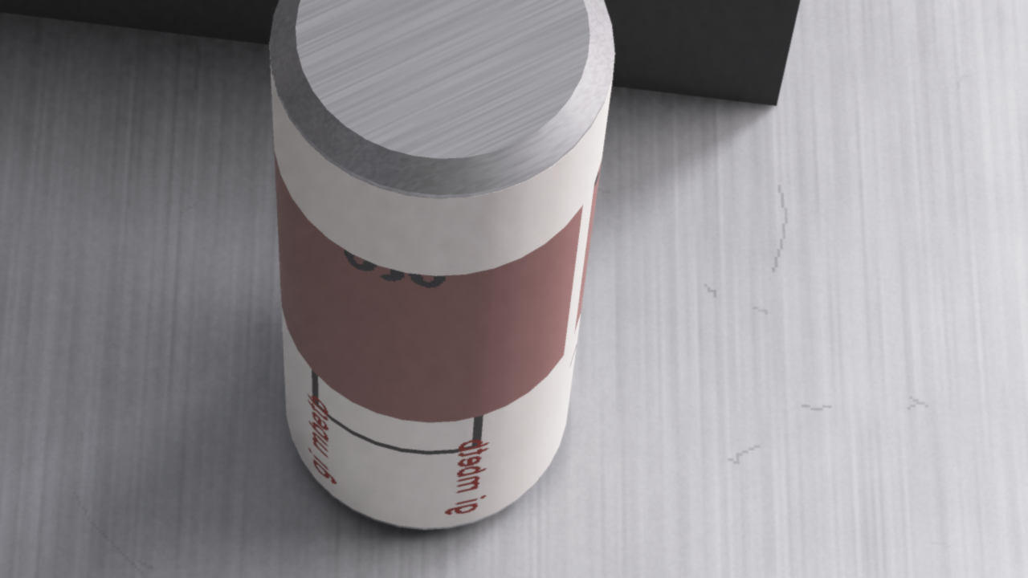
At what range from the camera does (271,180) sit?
630 mm

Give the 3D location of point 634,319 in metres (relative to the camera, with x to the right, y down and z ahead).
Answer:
(0.023, 0.006, 0.619)

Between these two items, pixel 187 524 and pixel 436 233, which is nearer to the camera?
pixel 436 233

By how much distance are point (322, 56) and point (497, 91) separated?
2.7 cm

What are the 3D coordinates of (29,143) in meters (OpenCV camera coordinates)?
(-0.095, -0.029, 0.631)

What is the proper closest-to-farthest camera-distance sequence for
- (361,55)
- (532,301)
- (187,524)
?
1. (361,55)
2. (532,301)
3. (187,524)

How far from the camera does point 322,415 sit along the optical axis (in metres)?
0.57

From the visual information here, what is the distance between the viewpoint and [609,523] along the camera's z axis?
0.60m

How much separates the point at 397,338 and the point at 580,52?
0.06 m

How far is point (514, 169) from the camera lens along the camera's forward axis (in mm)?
482

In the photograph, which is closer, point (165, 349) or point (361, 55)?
point (361, 55)

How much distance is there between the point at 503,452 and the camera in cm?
57.0

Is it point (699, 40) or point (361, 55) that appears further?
point (699, 40)

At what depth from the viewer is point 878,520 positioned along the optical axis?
0.60m

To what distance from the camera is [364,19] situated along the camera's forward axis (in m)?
0.49

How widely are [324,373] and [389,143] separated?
8.1cm

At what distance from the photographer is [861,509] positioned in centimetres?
60.2

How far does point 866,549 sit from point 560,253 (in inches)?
4.52

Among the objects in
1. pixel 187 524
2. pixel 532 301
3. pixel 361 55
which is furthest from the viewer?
pixel 187 524

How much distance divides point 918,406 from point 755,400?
1.23 inches

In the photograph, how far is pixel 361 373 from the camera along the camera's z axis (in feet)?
1.77

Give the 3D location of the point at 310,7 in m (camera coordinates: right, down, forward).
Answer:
(-0.031, -0.043, 0.490)

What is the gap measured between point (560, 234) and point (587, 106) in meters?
0.03
